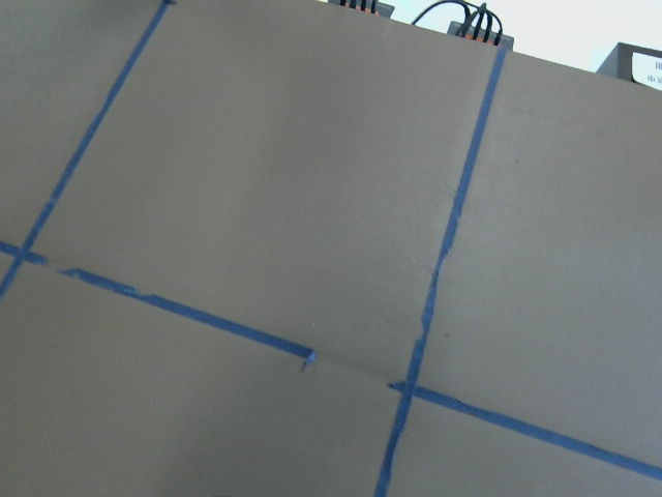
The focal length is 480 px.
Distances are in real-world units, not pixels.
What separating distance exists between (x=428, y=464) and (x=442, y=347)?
10.1 centimetres

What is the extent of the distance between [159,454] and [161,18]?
1.586ft

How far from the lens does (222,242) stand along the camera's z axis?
1.563 ft

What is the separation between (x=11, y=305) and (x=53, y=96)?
23.9 centimetres

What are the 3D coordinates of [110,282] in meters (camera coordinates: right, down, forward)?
(-0.215, 0.034, 0.462)

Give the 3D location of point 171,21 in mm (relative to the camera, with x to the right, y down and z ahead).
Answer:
(-193, -270, 571)

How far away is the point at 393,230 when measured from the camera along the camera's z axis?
18.95 inches

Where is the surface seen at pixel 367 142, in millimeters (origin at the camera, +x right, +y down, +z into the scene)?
(38, -113, 516)

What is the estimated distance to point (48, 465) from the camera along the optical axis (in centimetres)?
40.6

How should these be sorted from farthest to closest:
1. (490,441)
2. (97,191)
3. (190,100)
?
(190,100) → (97,191) → (490,441)

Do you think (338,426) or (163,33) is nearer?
(338,426)

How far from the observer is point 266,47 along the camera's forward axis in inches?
21.98

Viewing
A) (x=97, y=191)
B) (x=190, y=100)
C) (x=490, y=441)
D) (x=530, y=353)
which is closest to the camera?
(x=490, y=441)

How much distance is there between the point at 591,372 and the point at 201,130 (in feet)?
1.50

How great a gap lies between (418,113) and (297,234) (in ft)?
0.64

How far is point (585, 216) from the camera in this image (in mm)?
487

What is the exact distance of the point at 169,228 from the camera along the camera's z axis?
482mm

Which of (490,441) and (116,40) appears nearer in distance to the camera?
(490,441)

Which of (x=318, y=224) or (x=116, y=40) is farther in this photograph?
(x=116, y=40)

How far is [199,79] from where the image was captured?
54.3cm

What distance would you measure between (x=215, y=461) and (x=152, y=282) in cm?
17.5

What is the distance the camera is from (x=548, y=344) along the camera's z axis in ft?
1.46

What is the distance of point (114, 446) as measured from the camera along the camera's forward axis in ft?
1.35
